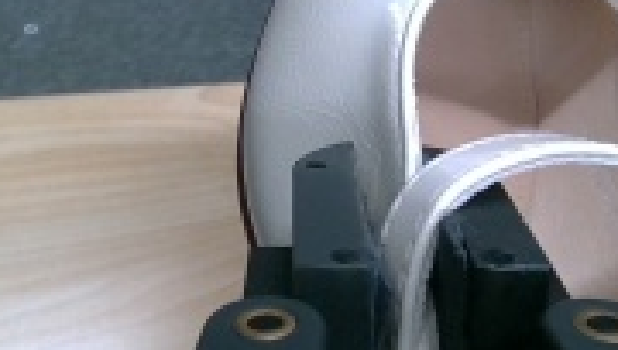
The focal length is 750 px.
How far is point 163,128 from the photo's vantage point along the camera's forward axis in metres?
0.432

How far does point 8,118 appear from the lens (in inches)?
16.18

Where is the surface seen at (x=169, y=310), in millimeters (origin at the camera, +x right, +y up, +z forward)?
(-73, -71, 390)

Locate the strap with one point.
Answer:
(410, 303)

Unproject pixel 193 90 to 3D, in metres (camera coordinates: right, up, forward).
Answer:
(-0.069, 0.050, 0.448)

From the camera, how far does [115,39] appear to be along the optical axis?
1189 mm

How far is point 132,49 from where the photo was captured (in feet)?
3.899

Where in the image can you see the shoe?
(358, 8)

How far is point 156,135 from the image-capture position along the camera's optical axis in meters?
0.429

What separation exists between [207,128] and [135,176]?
0.052 meters

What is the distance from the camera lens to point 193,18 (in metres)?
1.244

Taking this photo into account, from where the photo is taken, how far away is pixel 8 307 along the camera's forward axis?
37.0 cm

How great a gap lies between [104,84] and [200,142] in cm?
76.9

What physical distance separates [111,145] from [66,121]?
0.092 ft

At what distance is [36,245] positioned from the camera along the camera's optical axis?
0.386 metres
